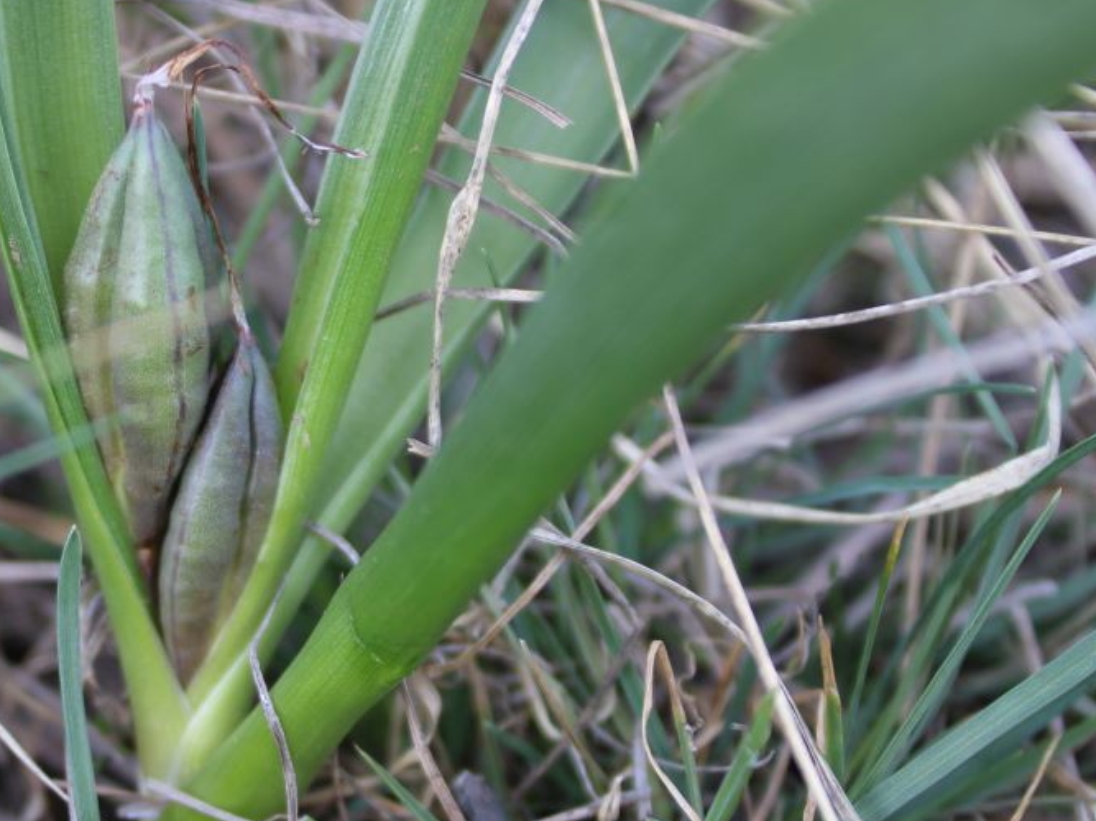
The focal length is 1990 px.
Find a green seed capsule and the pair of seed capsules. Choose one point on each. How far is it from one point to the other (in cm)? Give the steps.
Green seed capsule: at (142, 316), depth ~ 11.5 cm
Pair of seed capsules: at (174, 378), depth ~ 11.7 cm
Gap in the image plane ~ 0.4 cm
Depth gap = 11.7 - 11.5 = 0.2 cm
Straight-line distance = sqrt(gap in the image plane**2 + depth gap**2) = sqrt(0.4**2 + 0.2**2) = 0.4 cm
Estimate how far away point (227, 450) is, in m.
0.118
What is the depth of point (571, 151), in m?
0.133
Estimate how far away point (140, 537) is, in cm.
12.5
